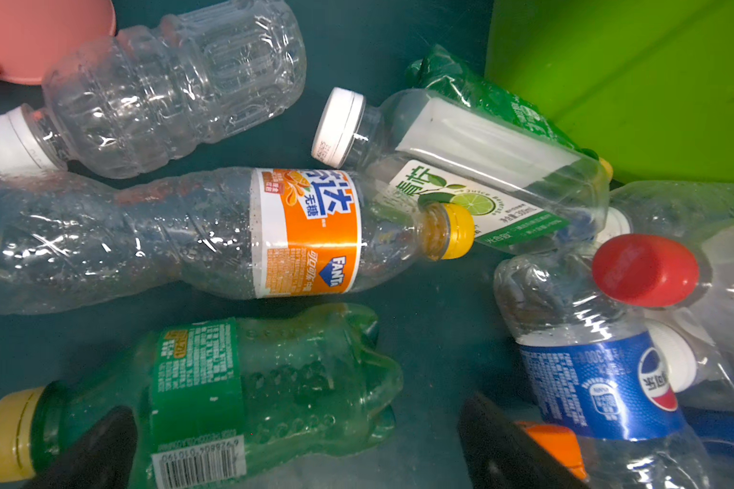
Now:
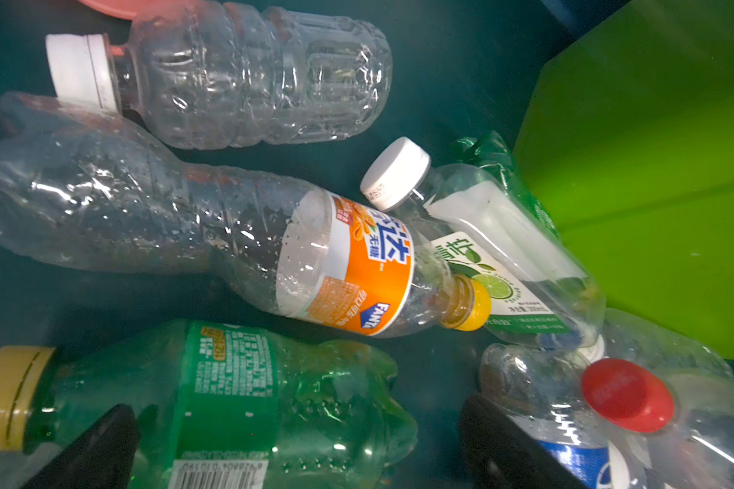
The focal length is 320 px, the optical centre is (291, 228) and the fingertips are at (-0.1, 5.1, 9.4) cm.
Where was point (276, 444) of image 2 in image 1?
[247, 419]
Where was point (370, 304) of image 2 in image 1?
[325, 261]
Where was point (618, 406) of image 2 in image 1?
[632, 285]
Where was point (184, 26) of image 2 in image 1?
[78, 70]
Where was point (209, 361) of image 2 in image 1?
[170, 360]
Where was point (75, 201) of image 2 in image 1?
[18, 256]
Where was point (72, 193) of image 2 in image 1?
[14, 249]
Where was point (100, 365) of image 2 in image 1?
[85, 390]
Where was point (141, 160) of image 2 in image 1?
[70, 202]
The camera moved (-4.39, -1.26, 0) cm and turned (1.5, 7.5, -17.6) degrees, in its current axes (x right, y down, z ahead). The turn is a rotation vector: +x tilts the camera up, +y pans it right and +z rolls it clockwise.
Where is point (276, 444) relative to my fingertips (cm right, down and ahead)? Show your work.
In image 1: (247, 419)
Lens distortion: small
With the camera's turn undone = (247, 419) rotated by (-1.5, -7.5, 17.6) degrees = (142, 408)
Parallax in x = 142 − 276 = -134 px
Pixels from centre = 142 − 291 = -149 px
Depth = (focal length × move right − pixels from centre × move ahead) / parallax = (320 × (-4.39) − (-149) × 0) / (-134) = (-1404.8 − 0) / (-134) = -1404.8 / (-134) = 10.5 cm
Right of the camera ≈ -0.5 cm
Down from the camera ≈ 6.6 cm
Offset = (right, down, depth) − fingertips = (-0.5, 6.6, 10.5) − (-0.1, 5.1, 9.4) = (-0.4, 1.5, 1.1) cm
If I closed now, would that point be between the fingertips? maybe
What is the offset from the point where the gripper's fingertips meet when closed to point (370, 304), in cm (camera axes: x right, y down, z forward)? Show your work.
In image 1: (325, 261)
Lens distortion: small
With the camera's turn undone = (325, 261) rotated by (-1.5, -7.5, 17.6) degrees = (271, 272)
Parallax in x = 271 − 370 = -99 px
Pixels from centre = 271 − 291 = -20 px
Depth = (focal length × move right − pixels from centre × move ahead) / parallax = (320 × (-4.39) − (-20) × 0) / (-99) = (-1404.8 − 0) / (-99) = -1404.8 / (-99) = 14.2 cm
Right of the camera ≈ 3.5 cm
Down from the camera ≈ 3.1 cm
Offset = (right, down, depth) − fingertips = (3.5, 3.1, 14.2) − (-0.1, 5.1, 9.4) = (3.6, -2.0, 4.8) cm
If I closed now, would that point be between the fingertips? no
